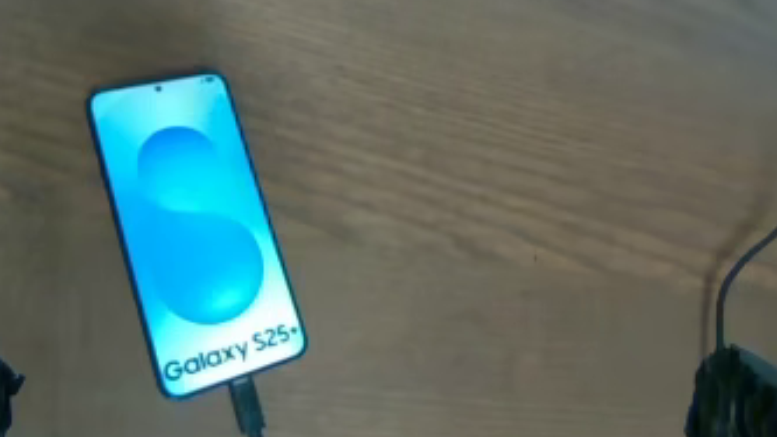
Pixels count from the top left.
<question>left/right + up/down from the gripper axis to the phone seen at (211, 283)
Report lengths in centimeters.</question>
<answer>The gripper should go 6.7 cm to the left and 16.0 cm down.</answer>
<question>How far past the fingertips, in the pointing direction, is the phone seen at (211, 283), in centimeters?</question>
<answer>22.5 cm forward.</answer>
